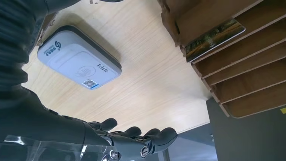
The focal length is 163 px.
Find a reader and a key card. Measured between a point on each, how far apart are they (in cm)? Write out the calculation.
Reader: at (78, 62), depth ~ 26.3 cm
Key card: at (214, 39), depth ~ 14.8 cm
Offset across the image ~ 16.5 cm
Depth offset = 26.3 - 14.8 = 11.5 cm
Total distance = sqrt(offset across the image**2 + depth offset**2) = sqrt(16.5**2 + 11.5**2) = 20.1 cm
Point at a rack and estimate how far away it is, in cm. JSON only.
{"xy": [249, 49], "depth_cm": 17.6}
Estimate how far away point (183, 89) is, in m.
0.42
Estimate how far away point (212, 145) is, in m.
3.93
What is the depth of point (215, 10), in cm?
16.9
